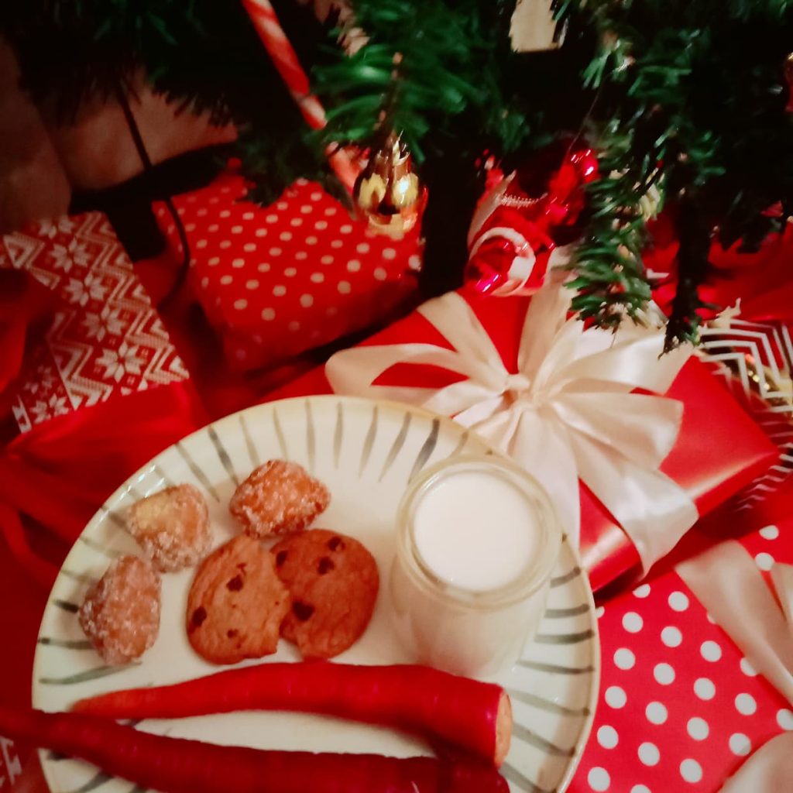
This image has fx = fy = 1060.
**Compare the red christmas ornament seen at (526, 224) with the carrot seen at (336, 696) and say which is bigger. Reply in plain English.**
Larger one: the carrot.

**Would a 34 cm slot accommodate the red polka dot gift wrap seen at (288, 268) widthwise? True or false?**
True.

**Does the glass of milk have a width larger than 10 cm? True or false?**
False.

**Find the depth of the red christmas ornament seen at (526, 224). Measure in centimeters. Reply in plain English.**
I'd estimate 51 cm.

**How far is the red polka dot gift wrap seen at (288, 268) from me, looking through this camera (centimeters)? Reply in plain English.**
Estimated at 67 cm.

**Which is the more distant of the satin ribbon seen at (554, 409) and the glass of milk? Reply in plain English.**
I think the satin ribbon.

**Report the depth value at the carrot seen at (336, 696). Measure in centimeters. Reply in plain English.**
47 cm, roughly.

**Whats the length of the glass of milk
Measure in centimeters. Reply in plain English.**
Best guess, 10 cm.

